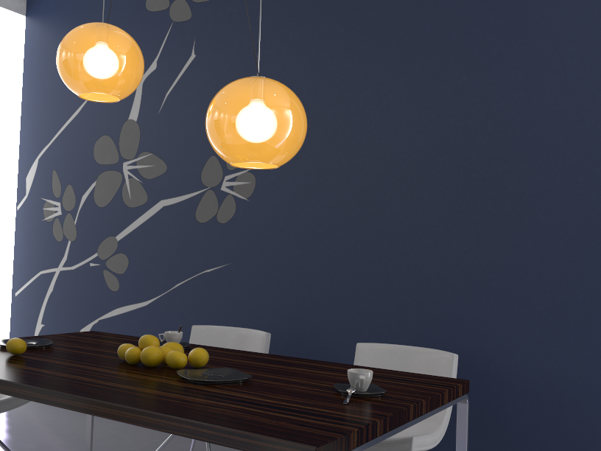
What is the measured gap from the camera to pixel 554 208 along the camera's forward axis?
127 inches

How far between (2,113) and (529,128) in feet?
14.7

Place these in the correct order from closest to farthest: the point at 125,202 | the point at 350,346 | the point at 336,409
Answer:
the point at 336,409 → the point at 350,346 → the point at 125,202

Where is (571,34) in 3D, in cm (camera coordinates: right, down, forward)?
(132, -93, 323)

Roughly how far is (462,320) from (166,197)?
2.23 m

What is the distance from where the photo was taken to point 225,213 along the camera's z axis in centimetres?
428

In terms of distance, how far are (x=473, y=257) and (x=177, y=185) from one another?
2113 millimetres

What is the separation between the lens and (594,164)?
10.3 feet

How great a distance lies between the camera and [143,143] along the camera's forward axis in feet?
15.5

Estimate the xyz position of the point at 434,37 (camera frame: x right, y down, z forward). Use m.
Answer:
(0.73, -1.02, 3.60)

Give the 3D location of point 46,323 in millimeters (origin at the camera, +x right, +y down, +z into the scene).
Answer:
(-2029, 780, 5159)

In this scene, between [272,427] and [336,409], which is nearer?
[272,427]

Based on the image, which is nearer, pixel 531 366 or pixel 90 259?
pixel 531 366

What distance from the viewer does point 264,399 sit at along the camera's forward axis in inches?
76.0

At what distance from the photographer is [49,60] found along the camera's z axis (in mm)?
5340

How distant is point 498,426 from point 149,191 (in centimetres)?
278

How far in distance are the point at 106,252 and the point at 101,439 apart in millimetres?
1375

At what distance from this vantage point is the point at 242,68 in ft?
14.0

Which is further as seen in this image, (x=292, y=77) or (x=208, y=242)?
(x=208, y=242)

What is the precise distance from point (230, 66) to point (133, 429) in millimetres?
2552

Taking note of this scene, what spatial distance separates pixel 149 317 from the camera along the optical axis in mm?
4575

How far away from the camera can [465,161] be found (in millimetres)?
3466

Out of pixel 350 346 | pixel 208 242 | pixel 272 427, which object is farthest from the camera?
pixel 208 242
